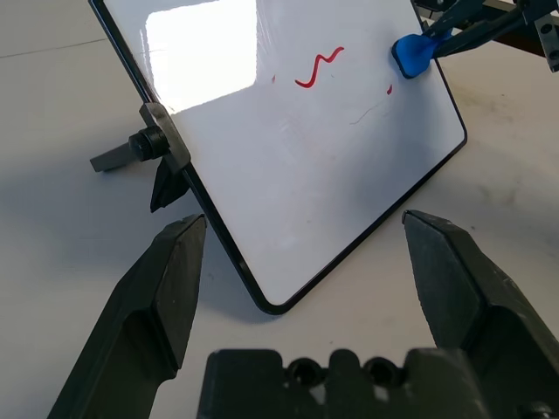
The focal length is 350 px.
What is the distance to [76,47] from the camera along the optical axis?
0.25m

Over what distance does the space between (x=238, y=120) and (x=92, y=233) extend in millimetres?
77

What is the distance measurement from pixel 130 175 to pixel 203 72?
75 millimetres

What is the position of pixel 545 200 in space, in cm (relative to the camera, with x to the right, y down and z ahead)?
(14.4, -0.6, 18.5)

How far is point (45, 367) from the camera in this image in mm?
105

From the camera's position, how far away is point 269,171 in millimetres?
123

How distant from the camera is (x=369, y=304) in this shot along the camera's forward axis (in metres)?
0.13

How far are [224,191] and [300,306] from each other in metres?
0.05

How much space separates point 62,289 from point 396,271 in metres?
0.13

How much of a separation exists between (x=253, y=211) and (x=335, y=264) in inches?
1.58

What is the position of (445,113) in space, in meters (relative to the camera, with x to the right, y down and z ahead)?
(0.099, -0.058, 0.203)

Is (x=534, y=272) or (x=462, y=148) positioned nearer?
(x=534, y=272)

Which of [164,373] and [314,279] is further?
[314,279]

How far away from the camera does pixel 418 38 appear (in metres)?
0.18

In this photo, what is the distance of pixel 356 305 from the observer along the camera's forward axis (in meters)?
0.13

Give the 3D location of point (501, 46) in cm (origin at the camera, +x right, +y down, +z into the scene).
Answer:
(23.2, -17.3, 35.8)

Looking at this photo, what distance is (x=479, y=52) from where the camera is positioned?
33.7cm

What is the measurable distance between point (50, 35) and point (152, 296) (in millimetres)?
292

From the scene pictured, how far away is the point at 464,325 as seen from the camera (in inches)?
2.71

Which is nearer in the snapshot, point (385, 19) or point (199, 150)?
point (199, 150)

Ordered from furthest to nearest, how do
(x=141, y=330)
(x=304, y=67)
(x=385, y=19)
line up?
(x=385, y=19), (x=304, y=67), (x=141, y=330)

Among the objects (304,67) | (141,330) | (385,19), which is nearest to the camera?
(141,330)

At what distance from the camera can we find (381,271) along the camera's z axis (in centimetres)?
14.1
